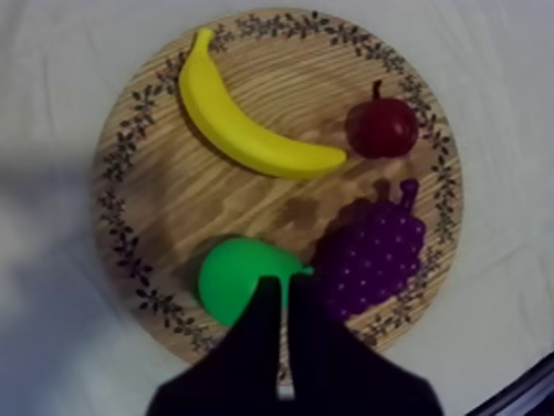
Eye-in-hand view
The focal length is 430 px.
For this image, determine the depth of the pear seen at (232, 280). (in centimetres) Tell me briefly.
The depth of the pear seen at (232, 280) is 29.8 cm.

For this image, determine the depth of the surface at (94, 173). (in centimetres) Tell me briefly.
The depth of the surface at (94, 173) is 31.8 cm.

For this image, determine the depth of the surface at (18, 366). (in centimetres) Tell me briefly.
The depth of the surface at (18, 366) is 31.3 cm.

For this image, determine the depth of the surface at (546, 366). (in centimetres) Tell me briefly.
The depth of the surface at (546, 366) is 44.2 cm.

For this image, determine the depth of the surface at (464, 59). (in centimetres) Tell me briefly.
The depth of the surface at (464, 59) is 40.5 cm.

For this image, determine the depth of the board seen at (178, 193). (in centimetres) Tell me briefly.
The depth of the board seen at (178, 193) is 34.1 cm.

